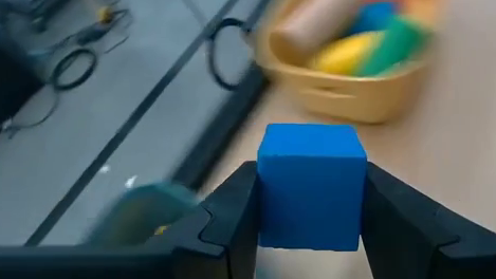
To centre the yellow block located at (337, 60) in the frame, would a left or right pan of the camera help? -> right
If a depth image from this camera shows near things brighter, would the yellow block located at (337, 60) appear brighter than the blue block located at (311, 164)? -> no
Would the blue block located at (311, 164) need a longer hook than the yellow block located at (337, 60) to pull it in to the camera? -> no
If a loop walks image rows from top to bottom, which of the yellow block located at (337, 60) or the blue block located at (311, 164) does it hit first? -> the yellow block
